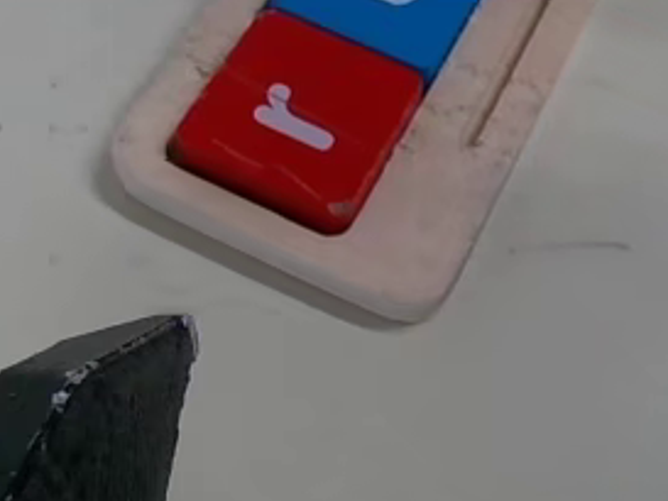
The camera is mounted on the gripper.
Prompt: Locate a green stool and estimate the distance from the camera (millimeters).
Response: green stool not visible

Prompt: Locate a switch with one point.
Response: not in this picture

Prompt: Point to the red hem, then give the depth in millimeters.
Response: not in view

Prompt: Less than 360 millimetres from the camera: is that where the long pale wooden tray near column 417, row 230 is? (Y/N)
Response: Y

